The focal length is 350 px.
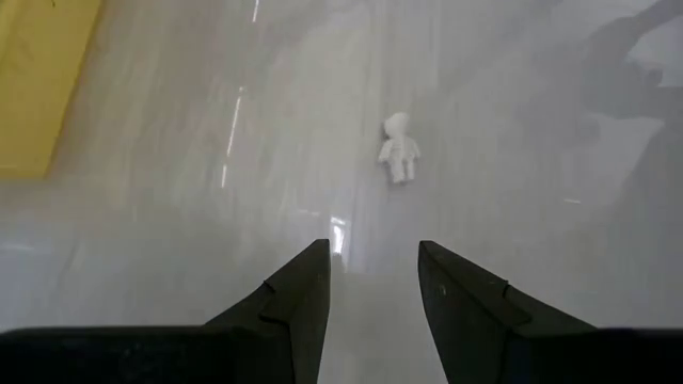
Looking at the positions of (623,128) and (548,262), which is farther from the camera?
(623,128)

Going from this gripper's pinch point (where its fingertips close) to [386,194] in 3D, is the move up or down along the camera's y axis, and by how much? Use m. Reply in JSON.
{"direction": "up", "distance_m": 0.019}

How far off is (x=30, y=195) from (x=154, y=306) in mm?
65

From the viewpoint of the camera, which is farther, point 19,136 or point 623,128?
point 623,128

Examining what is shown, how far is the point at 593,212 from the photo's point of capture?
7.91 inches

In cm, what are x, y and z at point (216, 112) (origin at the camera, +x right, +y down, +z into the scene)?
(-5.9, -3.8, 15.9)

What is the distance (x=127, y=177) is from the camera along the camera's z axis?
5.70 inches

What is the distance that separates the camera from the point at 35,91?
0.447 ft

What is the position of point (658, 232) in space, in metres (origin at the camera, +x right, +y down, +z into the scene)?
(0.194, 0.023, 0.210)

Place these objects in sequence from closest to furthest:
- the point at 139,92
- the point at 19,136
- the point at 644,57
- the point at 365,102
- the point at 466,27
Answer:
the point at 19,136 → the point at 139,92 → the point at 365,102 → the point at 466,27 → the point at 644,57

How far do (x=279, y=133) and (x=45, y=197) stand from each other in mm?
97

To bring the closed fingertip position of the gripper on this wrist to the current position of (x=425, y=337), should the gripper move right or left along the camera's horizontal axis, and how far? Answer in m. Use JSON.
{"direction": "right", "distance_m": 0.028}

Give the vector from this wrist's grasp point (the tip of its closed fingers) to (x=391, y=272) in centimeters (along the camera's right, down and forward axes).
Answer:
(1.2, 1.8, 5.5)

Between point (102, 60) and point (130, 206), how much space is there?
0.067 metres

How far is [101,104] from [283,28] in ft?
0.297

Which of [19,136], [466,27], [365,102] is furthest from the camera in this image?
[466,27]

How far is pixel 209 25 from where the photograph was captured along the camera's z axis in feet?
0.543

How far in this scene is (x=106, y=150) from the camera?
14.4 cm

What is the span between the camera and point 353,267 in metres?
0.161

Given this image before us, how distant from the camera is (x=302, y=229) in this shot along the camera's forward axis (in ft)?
0.520

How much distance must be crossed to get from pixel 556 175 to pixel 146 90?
0.719ft

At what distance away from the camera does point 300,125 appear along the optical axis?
0.167 metres

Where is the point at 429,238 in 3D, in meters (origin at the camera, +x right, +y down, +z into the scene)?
(0.042, 0.022, 0.173)

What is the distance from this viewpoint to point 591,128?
21.2cm

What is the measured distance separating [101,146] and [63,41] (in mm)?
46

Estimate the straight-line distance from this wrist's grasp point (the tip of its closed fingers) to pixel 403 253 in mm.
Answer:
62
